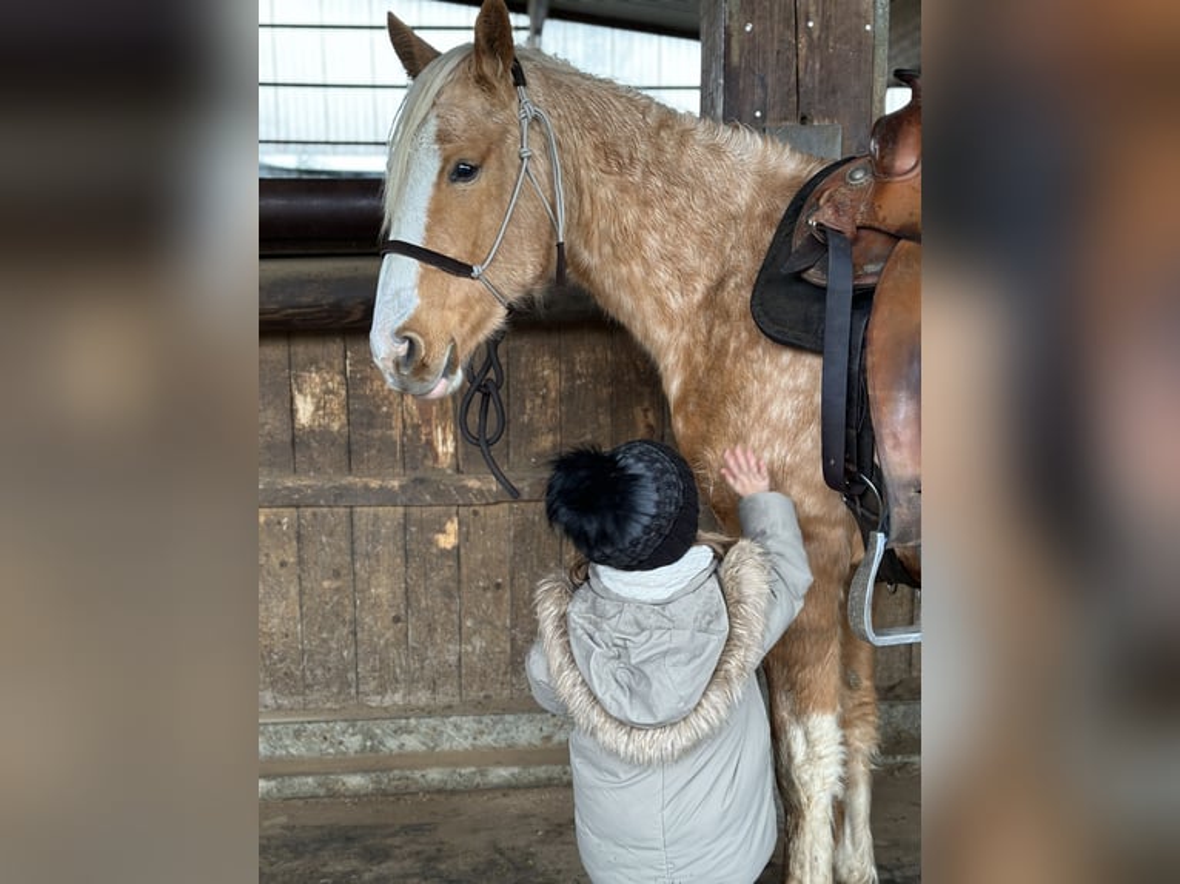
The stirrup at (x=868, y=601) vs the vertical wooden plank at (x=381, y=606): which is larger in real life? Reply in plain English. In actual size, the bigger of the stirrup at (x=868, y=601) and the vertical wooden plank at (x=381, y=606) is the vertical wooden plank.
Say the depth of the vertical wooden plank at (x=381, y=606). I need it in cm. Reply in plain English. In camera coordinates, the vertical wooden plank at (x=381, y=606) has a depth of 301 centimeters.
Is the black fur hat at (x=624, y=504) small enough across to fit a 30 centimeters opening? yep
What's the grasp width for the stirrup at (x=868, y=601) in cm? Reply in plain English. To grasp the stirrup at (x=868, y=601), the gripper must open about 12 centimeters.
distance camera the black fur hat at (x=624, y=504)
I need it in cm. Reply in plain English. The distance from the camera to the black fur hat at (x=624, y=504) is 182 centimeters.
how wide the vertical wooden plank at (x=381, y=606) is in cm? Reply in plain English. The vertical wooden plank at (x=381, y=606) is approximately 12 centimeters in width.
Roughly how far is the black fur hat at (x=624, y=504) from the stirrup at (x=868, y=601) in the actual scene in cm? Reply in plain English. The actual distance between the black fur hat at (x=624, y=504) and the stirrup at (x=868, y=601) is close to 45 centimeters.
